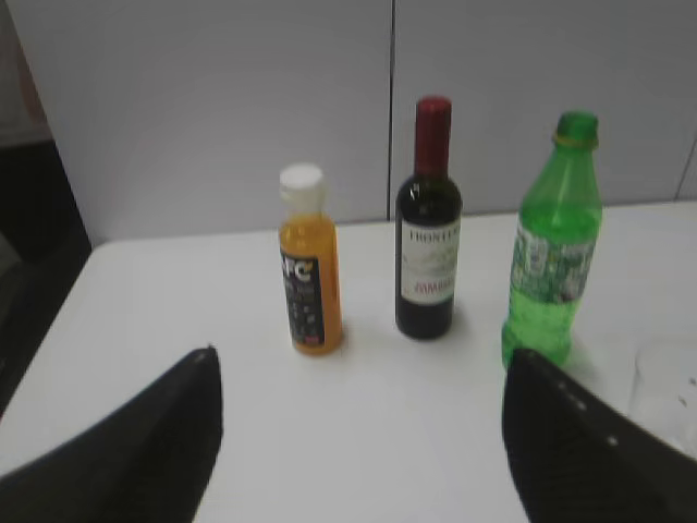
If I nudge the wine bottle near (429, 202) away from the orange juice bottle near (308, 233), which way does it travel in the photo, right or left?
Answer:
right
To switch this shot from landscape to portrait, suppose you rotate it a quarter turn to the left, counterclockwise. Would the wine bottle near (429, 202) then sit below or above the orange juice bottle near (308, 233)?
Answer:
above
